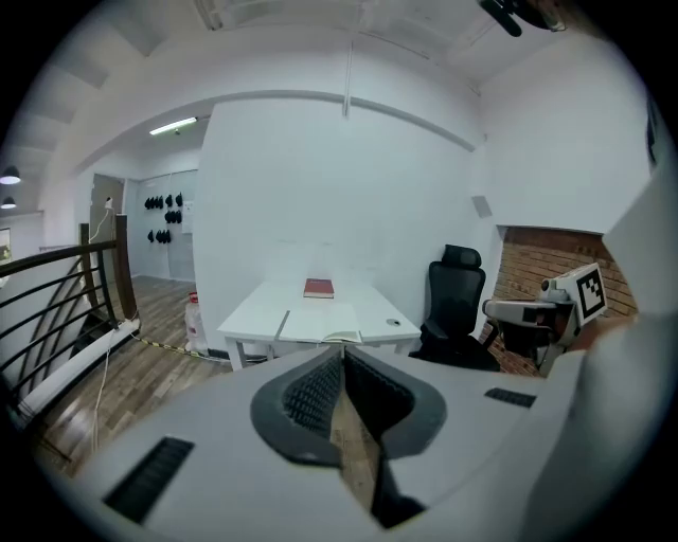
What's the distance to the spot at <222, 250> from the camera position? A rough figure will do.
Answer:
around 95 centimeters
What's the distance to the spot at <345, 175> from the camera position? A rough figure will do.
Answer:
around 96 centimeters
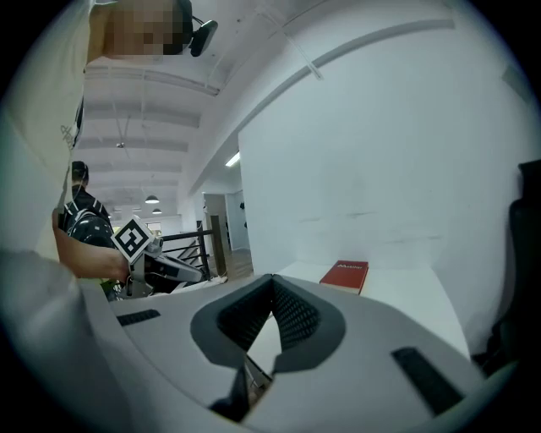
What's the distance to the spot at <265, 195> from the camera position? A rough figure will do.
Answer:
around 105 centimeters
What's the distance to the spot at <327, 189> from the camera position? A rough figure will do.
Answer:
around 67 centimeters
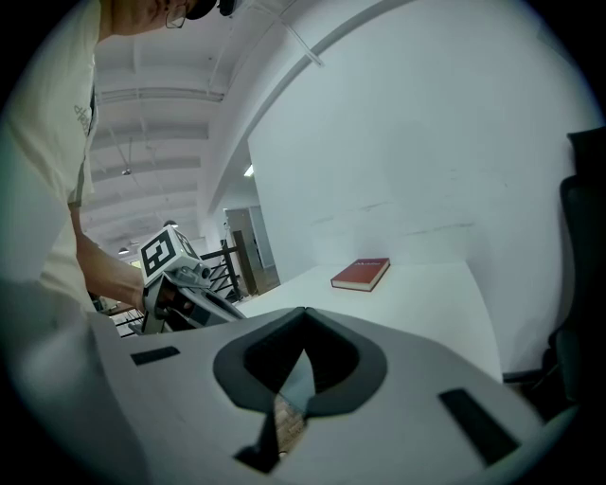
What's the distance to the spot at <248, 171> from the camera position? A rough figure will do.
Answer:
around 344 centimeters
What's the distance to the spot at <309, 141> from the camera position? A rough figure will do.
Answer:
around 76 centimeters
